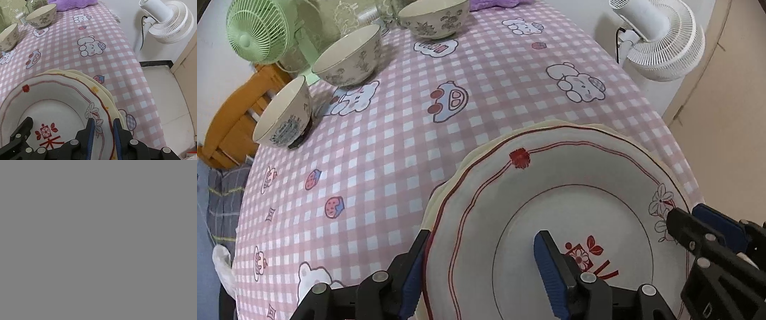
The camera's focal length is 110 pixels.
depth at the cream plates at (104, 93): 121 millimeters.
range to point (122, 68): 217 millimeters.
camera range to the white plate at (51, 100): 142 millimeters.
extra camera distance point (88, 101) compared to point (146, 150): 67 millimeters.
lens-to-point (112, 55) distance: 237 millimeters.
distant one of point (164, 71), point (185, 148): Point (164, 71).
